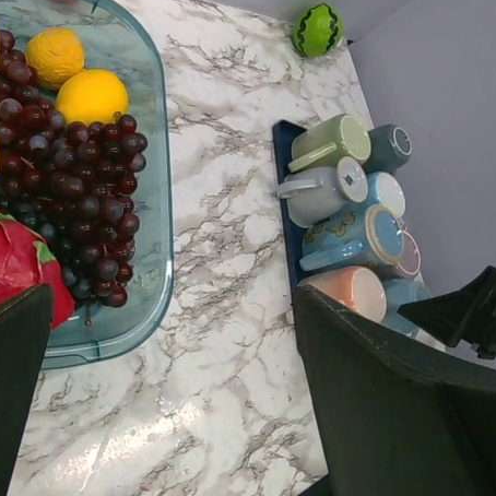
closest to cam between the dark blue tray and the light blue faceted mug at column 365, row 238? the light blue faceted mug
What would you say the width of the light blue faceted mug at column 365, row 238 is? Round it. 7 cm
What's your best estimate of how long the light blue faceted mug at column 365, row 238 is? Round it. 13 cm
